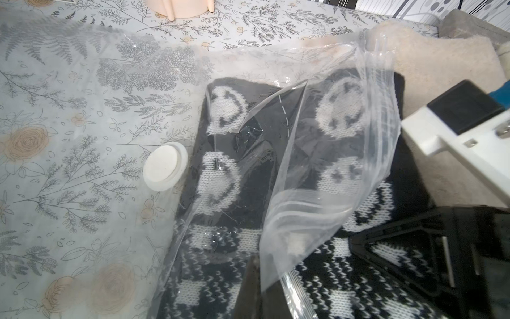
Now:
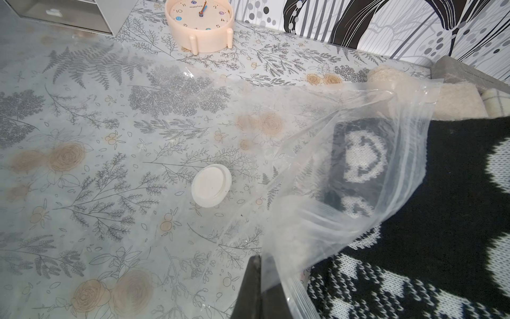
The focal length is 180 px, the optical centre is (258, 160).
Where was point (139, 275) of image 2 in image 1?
[119, 268]
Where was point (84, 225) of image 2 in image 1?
[52, 218]
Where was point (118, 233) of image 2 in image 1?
[93, 224]
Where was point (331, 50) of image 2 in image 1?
[327, 10]
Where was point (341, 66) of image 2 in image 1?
[339, 27]
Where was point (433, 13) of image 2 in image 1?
out of view
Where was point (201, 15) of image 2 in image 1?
out of view
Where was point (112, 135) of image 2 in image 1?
[80, 116]
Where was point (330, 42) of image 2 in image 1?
[325, 2]
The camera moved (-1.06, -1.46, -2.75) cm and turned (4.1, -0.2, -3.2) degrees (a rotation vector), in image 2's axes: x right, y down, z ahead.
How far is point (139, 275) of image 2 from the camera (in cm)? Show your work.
Same point in image 1: (119, 268)
Lens distortion: small, but non-square pixels can throw off triangulation
Depth by eye: about 19.5 cm
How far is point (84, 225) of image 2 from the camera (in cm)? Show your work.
Same point in image 1: (52, 218)
Lens distortion: small
Corrected for the turn = (52, 218) rotated by (-4.1, 0.2, 3.2) degrees = (45, 220)
Parallax in x = 45 - 84 = -39 px
Pixels from centre = 45 - 258 = -213 px
Depth = (focal length * move right - pixels from centre * move ahead) / parallax = (180 * (-1.06) - (-213) * (-2.75)) / (-39) = (-190.8 - 585.75) / (-39) = -776.55 / (-39) = 19.9 cm
